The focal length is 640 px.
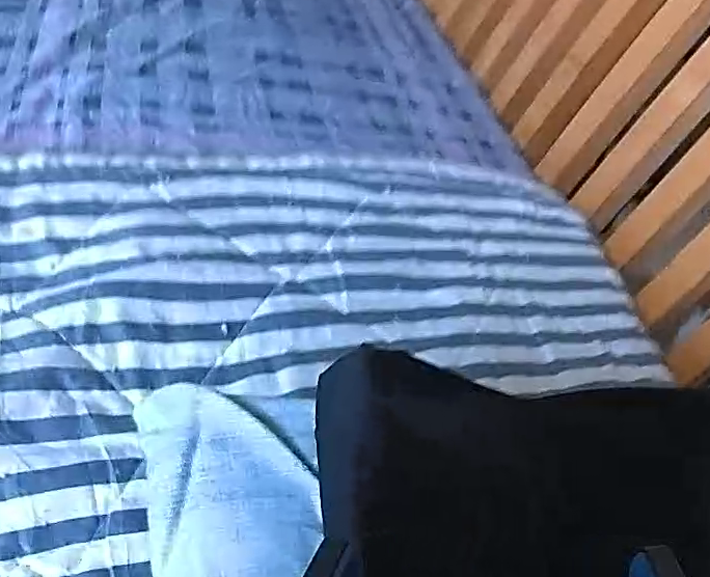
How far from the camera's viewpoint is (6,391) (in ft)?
0.839

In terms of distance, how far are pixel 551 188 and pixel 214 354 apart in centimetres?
37.1

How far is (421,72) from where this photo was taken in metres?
0.643

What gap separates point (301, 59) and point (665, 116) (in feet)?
1.061

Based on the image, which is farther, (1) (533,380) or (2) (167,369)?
(1) (533,380)

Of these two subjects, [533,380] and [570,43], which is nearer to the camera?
[533,380]

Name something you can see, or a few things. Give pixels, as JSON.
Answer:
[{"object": "dark navy pants", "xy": [546, 467]}, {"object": "light blue garment", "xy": [223, 498]}]

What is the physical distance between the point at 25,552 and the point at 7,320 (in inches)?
4.51

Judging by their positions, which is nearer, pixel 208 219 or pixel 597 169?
pixel 208 219

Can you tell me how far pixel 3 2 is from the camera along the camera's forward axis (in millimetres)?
487

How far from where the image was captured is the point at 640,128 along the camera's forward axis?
18.89 inches

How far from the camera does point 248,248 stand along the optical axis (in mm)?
369

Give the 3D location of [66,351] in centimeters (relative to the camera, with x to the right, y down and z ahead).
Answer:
(-13.8, 2.5, 28.1)

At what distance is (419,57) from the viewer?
2.186 feet

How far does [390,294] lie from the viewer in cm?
37.9

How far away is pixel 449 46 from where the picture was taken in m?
0.725

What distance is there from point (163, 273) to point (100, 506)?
5.21 inches

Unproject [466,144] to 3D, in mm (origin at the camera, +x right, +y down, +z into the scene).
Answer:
(97, -132, 570)
